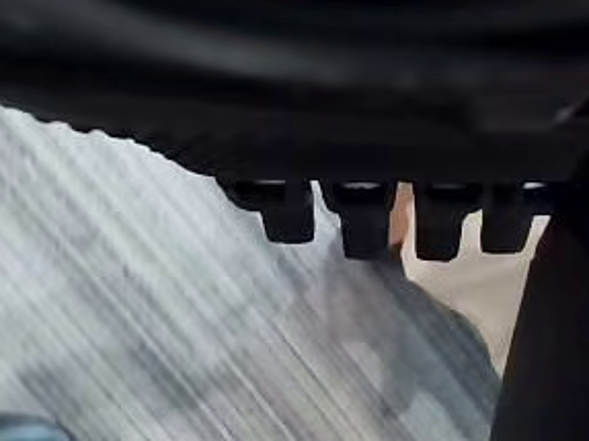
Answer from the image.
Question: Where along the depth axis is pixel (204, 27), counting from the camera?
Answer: 5.9 centimetres

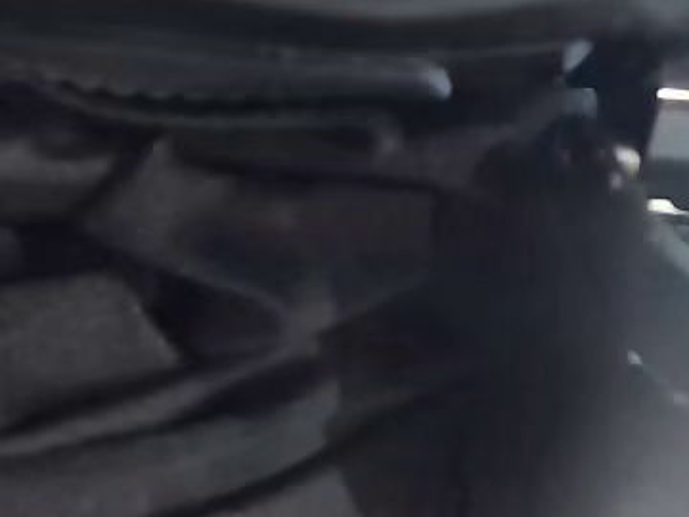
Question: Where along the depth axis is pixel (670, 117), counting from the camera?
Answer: 5.5 centimetres

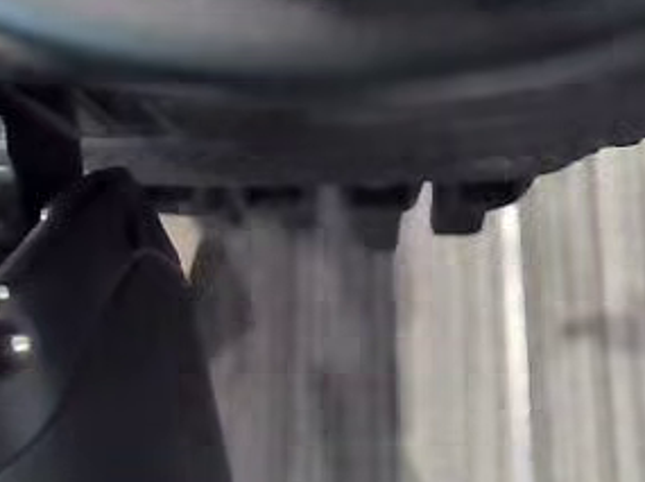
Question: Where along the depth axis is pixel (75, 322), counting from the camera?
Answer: 5.4 centimetres

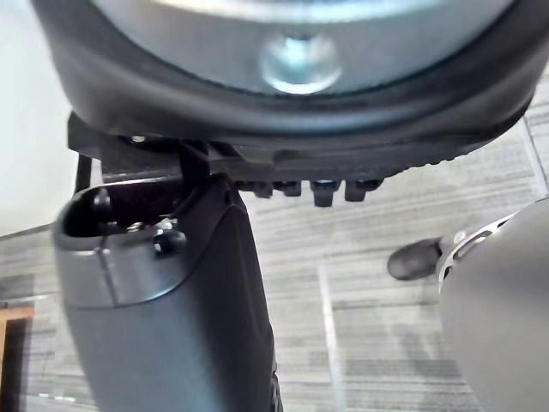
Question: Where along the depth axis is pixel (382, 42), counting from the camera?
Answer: 4.2 centimetres

